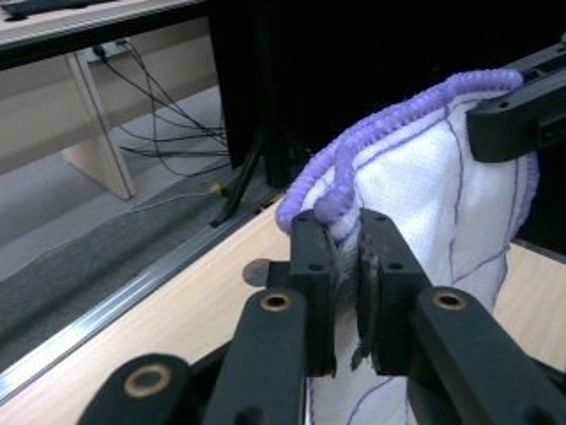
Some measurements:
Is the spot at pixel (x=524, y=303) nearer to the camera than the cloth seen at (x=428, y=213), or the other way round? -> cloth seen at (x=428, y=213)
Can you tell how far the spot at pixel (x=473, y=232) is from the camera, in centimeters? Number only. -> 13.8
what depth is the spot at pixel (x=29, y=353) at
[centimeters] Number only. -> 117.4
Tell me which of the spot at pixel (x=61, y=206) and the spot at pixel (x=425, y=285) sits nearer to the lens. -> spot at pixel (x=425, y=285)
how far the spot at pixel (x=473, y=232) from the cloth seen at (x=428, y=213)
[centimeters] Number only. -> 3.5
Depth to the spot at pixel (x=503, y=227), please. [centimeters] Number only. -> 14.6
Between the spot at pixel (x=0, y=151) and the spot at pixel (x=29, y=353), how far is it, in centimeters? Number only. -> 66.4
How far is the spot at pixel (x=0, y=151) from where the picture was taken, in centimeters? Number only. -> 132.8
